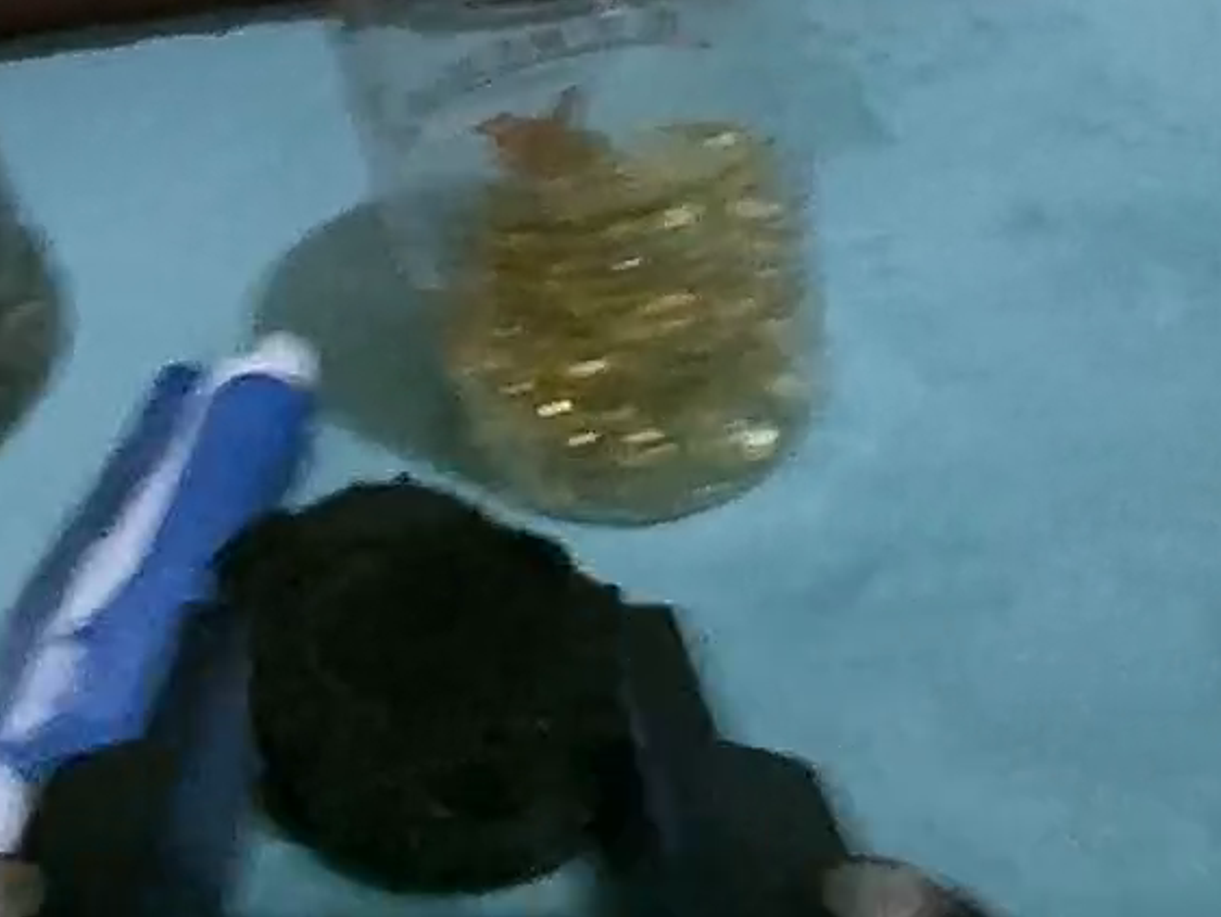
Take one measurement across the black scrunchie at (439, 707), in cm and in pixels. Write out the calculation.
Actual size ≈ 3.8 cm
Opposite edges: (402, 480), (474, 891)
Size in pixels = √((474 - 402)² + (891 - 480)²) = 417 px
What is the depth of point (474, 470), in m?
0.150
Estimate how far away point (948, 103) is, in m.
0.173
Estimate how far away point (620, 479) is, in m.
0.136
